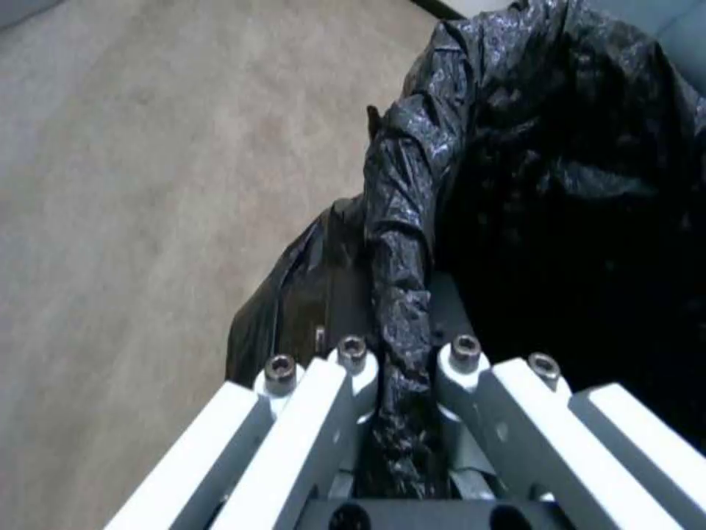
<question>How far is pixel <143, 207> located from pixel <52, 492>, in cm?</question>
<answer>29.5 centimeters.</answer>
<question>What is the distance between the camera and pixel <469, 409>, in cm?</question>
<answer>8.4 centimeters.</answer>
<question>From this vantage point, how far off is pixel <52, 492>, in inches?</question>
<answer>13.7 inches.</answer>
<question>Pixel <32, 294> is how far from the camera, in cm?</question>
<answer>41.9 centimeters.</answer>
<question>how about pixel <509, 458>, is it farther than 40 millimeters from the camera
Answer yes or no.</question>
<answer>Yes.</answer>
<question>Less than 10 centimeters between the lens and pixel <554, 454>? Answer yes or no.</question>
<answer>Yes.</answer>
